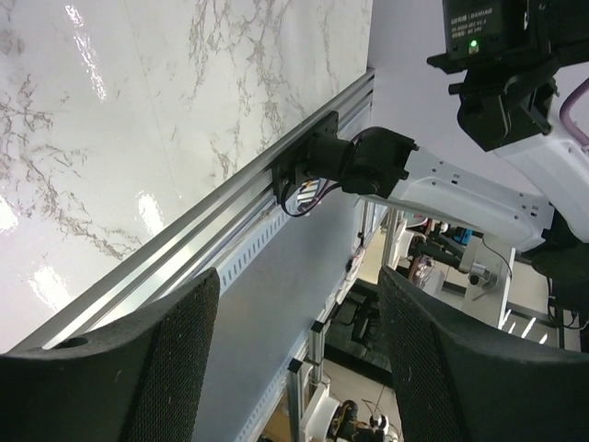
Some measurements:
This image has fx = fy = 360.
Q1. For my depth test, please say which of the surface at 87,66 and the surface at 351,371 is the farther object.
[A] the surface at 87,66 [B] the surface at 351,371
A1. B

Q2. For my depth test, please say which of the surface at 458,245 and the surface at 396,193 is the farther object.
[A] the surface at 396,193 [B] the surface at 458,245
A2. B

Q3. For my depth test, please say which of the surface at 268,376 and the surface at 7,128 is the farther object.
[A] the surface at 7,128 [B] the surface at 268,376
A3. B

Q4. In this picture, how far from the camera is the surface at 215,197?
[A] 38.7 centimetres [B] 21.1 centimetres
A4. A

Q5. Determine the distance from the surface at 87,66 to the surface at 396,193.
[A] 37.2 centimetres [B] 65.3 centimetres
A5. A

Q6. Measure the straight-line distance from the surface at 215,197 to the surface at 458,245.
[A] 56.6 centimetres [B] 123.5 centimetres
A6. B

